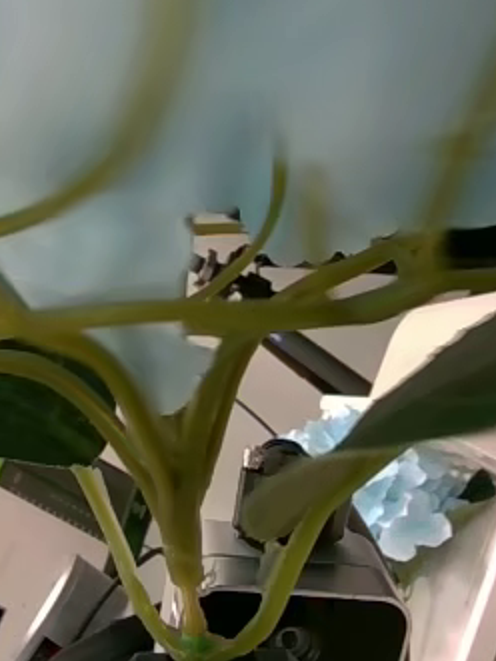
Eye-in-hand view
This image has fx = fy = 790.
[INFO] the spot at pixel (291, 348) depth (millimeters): 1271
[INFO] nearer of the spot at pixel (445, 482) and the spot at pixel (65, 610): spot at pixel (65, 610)
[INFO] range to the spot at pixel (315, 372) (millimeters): 1245
